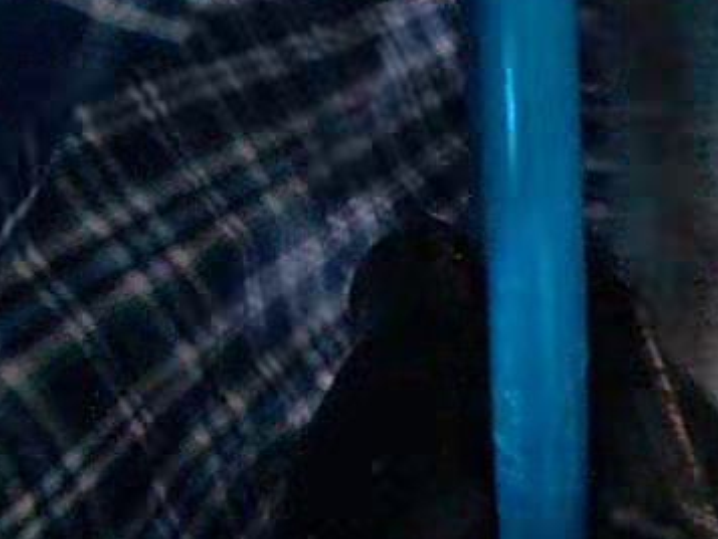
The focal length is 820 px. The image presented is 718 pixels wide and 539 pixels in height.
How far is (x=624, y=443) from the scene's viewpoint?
0.061 metres

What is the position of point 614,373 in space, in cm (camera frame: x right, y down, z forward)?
(2.1, 0.9, 6.6)

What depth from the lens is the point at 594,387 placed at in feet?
0.214

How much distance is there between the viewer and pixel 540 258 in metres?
0.061

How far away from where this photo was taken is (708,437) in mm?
62

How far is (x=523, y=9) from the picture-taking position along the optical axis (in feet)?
0.208

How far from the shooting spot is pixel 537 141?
6.2cm

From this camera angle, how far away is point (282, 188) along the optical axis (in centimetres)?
16.9

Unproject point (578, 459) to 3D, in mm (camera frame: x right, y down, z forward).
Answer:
(16, 14, 59)

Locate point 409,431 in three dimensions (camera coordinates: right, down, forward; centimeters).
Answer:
(0.4, 1.2, 6.2)

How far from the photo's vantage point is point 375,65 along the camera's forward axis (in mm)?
187

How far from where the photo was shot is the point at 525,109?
0.062 meters

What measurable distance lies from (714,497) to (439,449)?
2.0 centimetres
